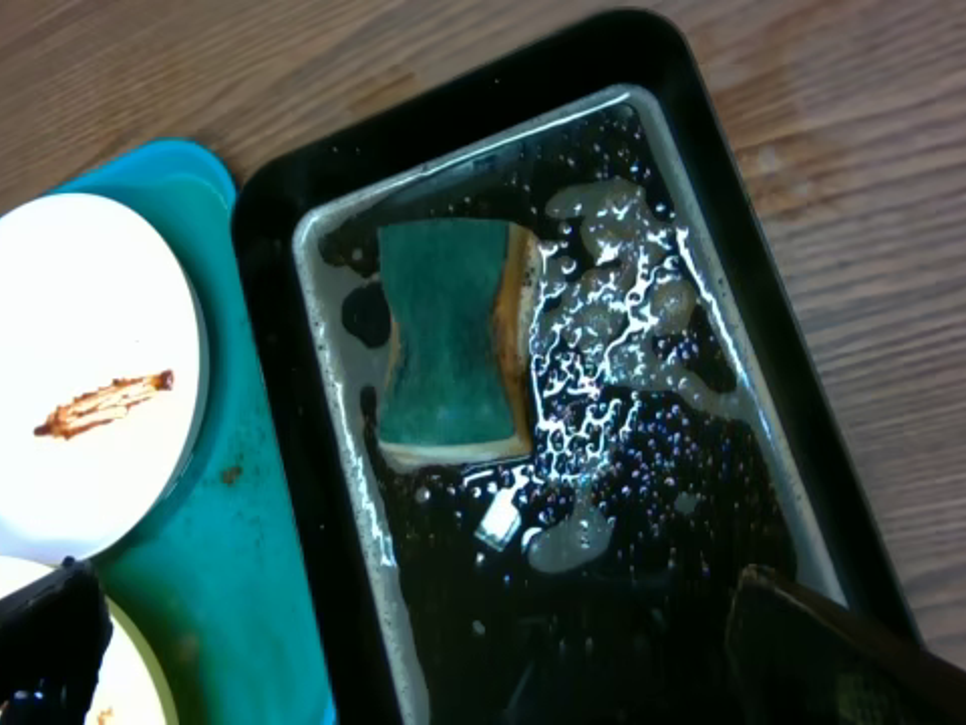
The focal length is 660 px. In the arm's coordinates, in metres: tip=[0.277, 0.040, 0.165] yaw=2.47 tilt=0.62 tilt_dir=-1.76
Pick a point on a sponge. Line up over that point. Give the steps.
Sponge: pixel (457, 262)
Where the gripper would land: (550, 496)
Gap right in the image: about -0.030 m
Gap up in the image: about 0.087 m
Image right, in the arm's axes = (cos(yaw), sin(yaw)) = (cos(2.47), sin(2.47)) = (-0.783, 0.622)
Image up, in the arm's axes = (-sin(yaw), cos(yaw)) = (-0.622, -0.783)
Move = gap right * image right + gap up * image up = -0.030 * (-0.783, 0.622) + 0.087 * (-0.622, -0.783) = (-0.031, -0.087) m
Target = tip + move = (0.277, 0.040) + (-0.031, -0.087) = (0.246, -0.047) m
Distance to move = sqrt((-0.031)^2 + (-0.087)^2) = 0.092 m
Lined up before moving (within 0.02 m)? 0.092 >= 0.02, so no
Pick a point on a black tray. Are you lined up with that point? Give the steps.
Black tray: pixel (624, 47)
Where the gripper would land: (550, 496)
Gap right in the image: about 0.033 m
Gap up in the image: about 0.166 m
Image right, in the arm's axes = (cos(yaw), sin(yaw)) = (cos(2.47), sin(2.47)) = (-0.783, 0.622)
Image up, in the arm's axes = (-sin(yaw), cos(yaw)) = (-0.622, -0.783)
Move = gap right * image right + gap up * image up = 0.033 * (-0.783, 0.622) + 0.166 * (-0.622, -0.783) = (-0.129, -0.109) m
Target = tip + move = (0.277, 0.040) + (-0.129, -0.109) = (0.148, -0.069) m
Distance to move = sqrt((-0.129)^2 + (-0.109)^2) = 0.169 m
Lined up (within 0.02 m)? 0.169 >= 0.02, so no
